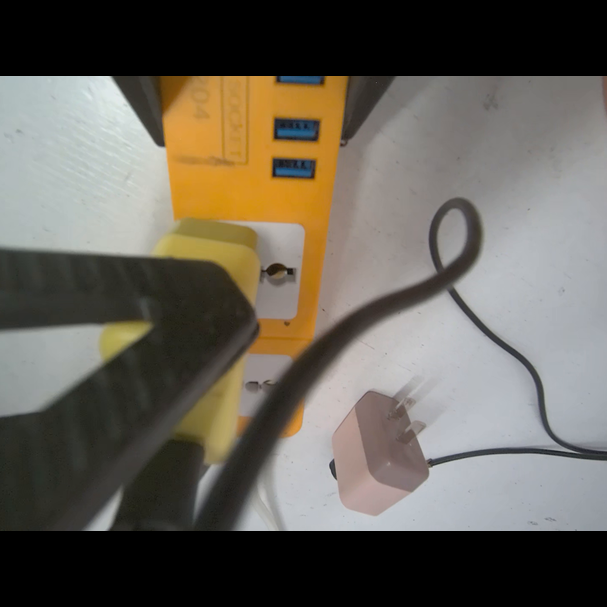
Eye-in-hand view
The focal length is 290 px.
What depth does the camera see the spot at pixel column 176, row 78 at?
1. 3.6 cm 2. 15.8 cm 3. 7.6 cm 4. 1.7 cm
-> 3.
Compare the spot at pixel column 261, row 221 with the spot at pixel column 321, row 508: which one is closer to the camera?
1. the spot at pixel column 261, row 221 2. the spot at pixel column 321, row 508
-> 1.
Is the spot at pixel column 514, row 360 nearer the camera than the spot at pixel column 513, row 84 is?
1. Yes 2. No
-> 2.
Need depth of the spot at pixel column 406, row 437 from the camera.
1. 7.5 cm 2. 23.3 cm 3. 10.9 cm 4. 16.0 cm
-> 4.
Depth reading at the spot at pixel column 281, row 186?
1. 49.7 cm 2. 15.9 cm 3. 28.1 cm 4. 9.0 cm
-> 4.
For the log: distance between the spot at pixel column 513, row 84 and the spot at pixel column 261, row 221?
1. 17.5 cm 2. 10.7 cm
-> 2.
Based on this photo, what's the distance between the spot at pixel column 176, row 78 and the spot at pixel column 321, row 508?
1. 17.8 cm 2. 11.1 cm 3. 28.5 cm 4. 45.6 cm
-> 3.
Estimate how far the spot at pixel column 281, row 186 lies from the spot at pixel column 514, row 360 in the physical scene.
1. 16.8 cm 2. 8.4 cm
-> 1.
